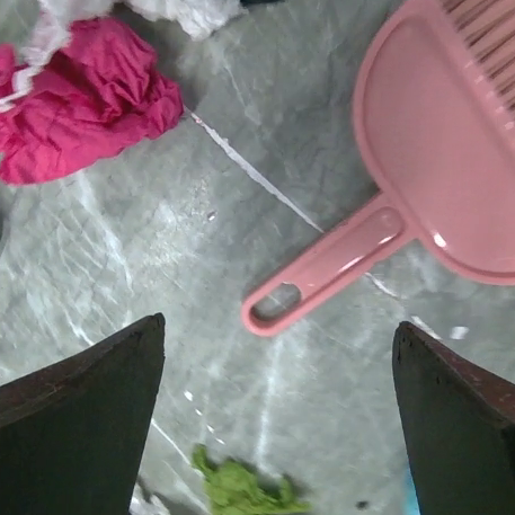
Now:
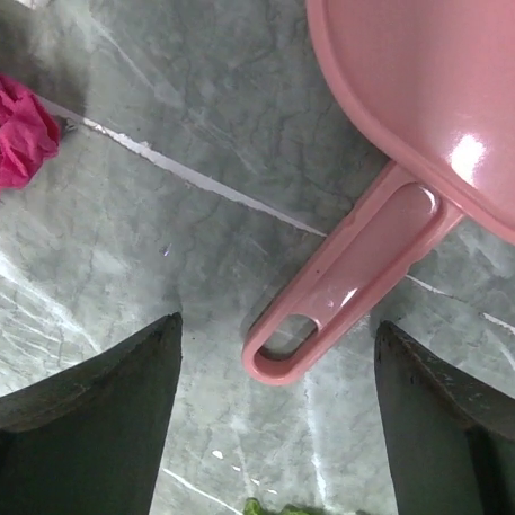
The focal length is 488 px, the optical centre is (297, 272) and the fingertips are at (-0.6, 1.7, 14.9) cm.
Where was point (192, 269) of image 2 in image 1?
[224, 235]
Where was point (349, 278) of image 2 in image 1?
[332, 266]
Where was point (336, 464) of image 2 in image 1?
[279, 424]
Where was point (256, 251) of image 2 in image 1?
[274, 232]
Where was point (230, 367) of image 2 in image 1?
[225, 319]
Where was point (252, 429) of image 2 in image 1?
[224, 378]
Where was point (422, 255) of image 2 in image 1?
[382, 259]
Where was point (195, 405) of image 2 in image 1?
[187, 346]
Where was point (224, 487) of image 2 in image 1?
[182, 429]
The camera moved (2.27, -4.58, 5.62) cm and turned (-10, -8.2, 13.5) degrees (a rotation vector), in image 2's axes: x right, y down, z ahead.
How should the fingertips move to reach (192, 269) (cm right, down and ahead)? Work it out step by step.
Match in image 1: (224, 235)
Lens distortion: small
Corrected for the turn = (224, 235) rotated by (10, 8.2, -13.5) degrees = (276, 159)
Shift in y = 159 - 269 = -110 px
Pixels from centre = 159 - 272 = -113 px
Depth = (focal length * move down - pixels from centre * move ahead) / shift = (488 * (-4.58) - (-113) * 5.62) / (-110) = (-2235.04 - (-635.06)) / (-110) = -1599.98 / (-110) = 14.5 cm
Right of the camera = (x - centre x) * depth / focal length = (192 - 297) * 14.5 / 488 = -3.1 cm
Down from the camera = (y - centre y) * depth / focal length = (269 - 272) * 14.5 / 488 = -0.1 cm
Offset = (right, down, depth) - fingertips = (-3.1, -0.1, 14.5) - (-0.6, 1.7, 14.9) = (-2.5, -1.8, -0.4) cm
Is that point where the fingertips would close? maybe
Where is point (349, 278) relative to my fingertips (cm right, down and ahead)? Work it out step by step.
Match in image 1: (332, 266)
Lens distortion: small
Corrected for the turn = (332, 266) rotated by (10, 8.2, -13.5) degrees = (392, 163)
Shift in y = 163 - 278 = -115 px
Pixels from centre = 163 - 272 = -109 px
Depth = (focal length * move down - pixels from centre * move ahead) / shift = (488 * (-4.58) - (-109) * 5.62) / (-115) = (-2235.04 - (-612.58)) / (-115) = -1622.46 / (-115) = 14.1 cm
Right of the camera = (x - centre x) * depth / focal length = (349 - 297) * 14.1 / 488 = 1.5 cm
Down from the camera = (y - centre y) * depth / focal length = (278 - 272) * 14.1 / 488 = 0.2 cm
Offset = (right, down, depth) - fingertips = (1.5, 0.2, 14.1) - (-0.6, 1.7, 14.9) = (2.1, -1.5, -0.8) cm
Is that point where the fingertips would close? maybe
